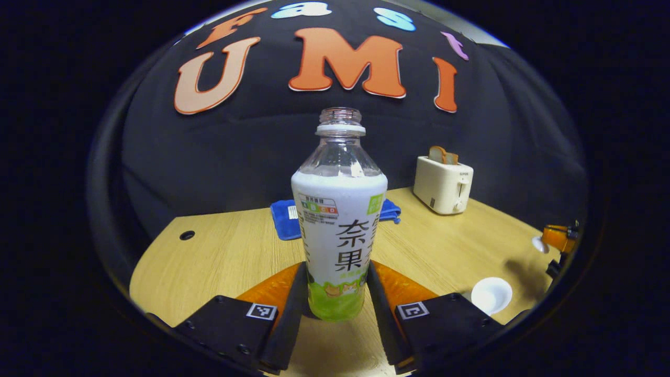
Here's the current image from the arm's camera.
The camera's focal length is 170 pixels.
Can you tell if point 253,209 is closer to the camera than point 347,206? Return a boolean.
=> False
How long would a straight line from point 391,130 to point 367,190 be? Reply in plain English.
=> It's about 478 millimetres.
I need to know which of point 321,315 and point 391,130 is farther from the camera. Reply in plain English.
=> Looks like point 391,130.
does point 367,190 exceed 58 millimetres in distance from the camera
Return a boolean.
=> True
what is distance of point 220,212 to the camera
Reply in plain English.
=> About 461 millimetres.
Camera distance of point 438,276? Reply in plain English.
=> About 224 millimetres from the camera.
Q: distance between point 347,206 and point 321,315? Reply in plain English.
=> Approximately 144 millimetres.
